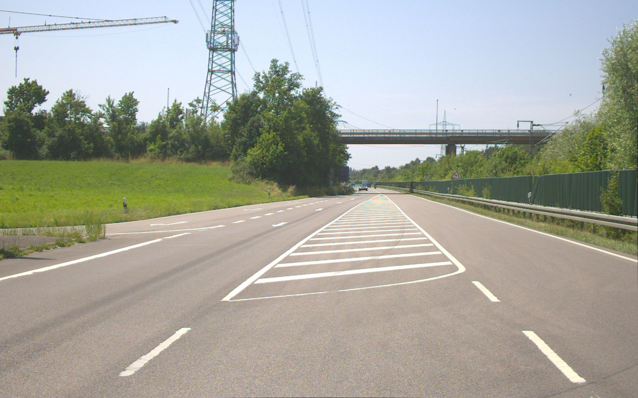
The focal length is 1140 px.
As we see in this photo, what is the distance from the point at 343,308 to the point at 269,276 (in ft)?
16.0

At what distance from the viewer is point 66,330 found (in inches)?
469

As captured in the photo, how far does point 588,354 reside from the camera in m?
10.3

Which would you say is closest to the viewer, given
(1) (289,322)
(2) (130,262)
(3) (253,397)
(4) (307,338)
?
(3) (253,397)

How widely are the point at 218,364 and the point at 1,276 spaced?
9330 mm

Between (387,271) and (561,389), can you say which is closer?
(561,389)

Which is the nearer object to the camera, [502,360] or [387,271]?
[502,360]

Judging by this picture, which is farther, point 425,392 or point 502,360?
point 502,360

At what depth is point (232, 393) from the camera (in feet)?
27.7

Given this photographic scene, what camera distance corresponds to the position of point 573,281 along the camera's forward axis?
17883 millimetres

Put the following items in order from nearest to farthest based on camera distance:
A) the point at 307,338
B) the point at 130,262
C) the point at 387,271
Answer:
1. the point at 307,338
2. the point at 387,271
3. the point at 130,262

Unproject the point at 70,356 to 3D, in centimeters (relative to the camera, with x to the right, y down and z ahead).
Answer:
(-219, 143, 1012)

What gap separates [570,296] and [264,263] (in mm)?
7463

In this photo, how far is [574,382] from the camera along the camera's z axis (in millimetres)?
8786

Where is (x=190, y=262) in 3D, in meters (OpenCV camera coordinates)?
(-2.40, 1.28, 21.56)

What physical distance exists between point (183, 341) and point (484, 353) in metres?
2.92

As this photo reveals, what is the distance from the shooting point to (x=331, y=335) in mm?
11537

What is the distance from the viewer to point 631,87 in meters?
38.5

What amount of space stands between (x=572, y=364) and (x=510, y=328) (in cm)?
233

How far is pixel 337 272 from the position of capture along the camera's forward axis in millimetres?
19295

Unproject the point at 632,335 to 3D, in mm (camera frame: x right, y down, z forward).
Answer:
(3178, 1410, 11471)

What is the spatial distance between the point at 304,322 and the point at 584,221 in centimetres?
2540

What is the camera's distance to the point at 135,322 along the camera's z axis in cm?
1246
